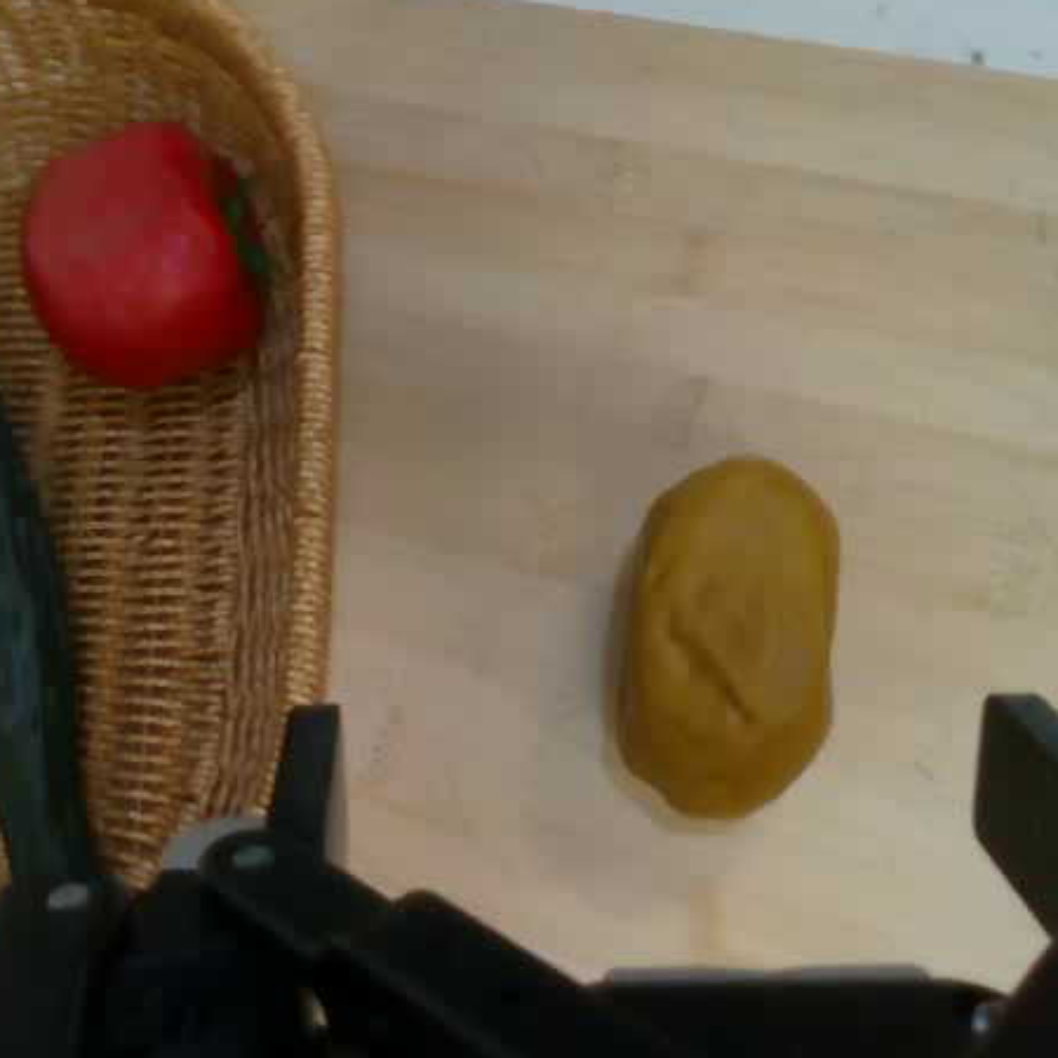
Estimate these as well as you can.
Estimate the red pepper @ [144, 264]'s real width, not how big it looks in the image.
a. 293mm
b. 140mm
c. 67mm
c.
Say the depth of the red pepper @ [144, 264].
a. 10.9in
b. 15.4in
b.
